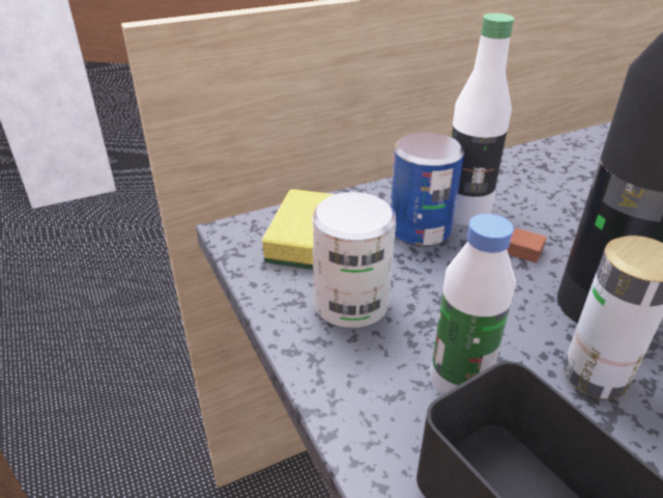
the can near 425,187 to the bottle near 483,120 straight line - 9.5 cm
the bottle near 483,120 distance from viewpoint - 60.2 cm
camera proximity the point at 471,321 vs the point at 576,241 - The point at 471,321
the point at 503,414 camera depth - 43.8 cm
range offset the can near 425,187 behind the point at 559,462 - 19.1 cm
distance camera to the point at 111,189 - 241.6 cm
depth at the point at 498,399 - 43.0 cm
